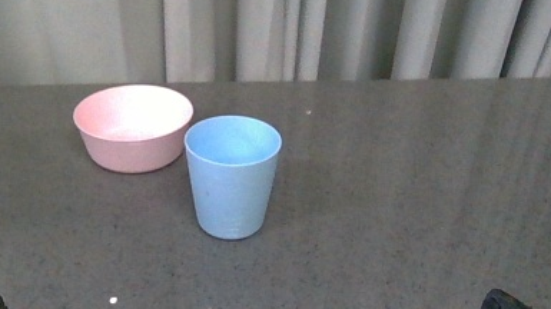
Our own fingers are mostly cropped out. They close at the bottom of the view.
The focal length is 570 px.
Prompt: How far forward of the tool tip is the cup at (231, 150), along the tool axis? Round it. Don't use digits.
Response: thirty-seven centimetres

